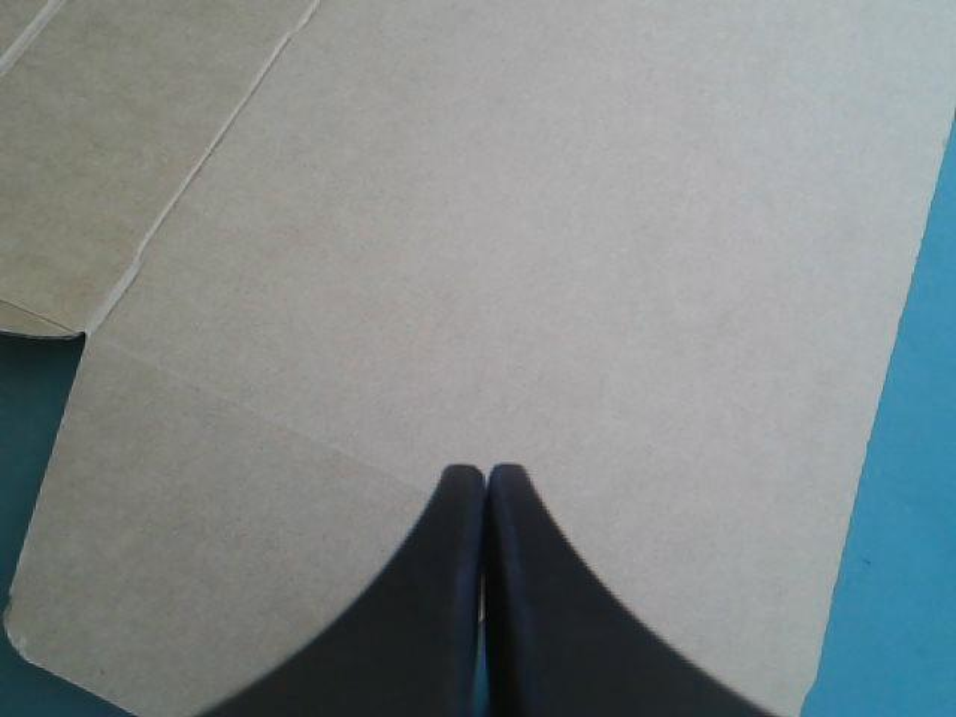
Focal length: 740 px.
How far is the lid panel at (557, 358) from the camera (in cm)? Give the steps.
Physical size ≈ 30.6 cm
Opposite edges: (84, 358), (888, 358)
Apparent size = 888 - 84 = 804 px
Distance from the camera = focal length · physical size / apparent size = 740 · 30.6 / 804 = 28.2 cm
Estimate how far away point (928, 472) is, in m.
0.281
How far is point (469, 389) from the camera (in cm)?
27.7
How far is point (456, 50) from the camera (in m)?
0.326
